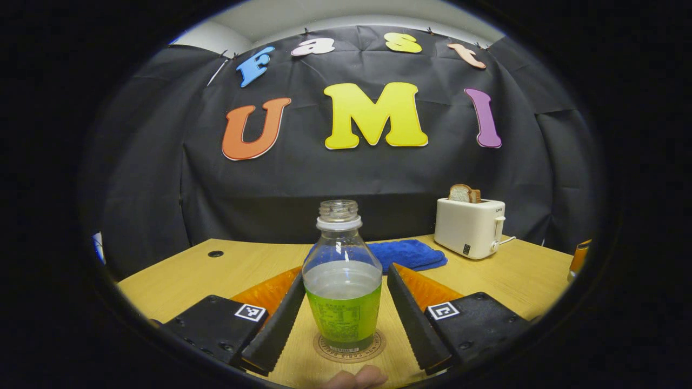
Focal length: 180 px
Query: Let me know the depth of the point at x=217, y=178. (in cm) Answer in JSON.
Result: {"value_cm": 49.7}
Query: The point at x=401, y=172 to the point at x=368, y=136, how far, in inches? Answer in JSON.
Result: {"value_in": 6.0}
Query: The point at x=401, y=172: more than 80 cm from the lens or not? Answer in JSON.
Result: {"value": false}
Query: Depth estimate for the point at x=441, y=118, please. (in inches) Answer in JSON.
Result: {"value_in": 18.5}
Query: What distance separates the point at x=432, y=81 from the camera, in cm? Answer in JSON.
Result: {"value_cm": 46.4}
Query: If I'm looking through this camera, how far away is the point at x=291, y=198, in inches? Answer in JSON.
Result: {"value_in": 19.1}
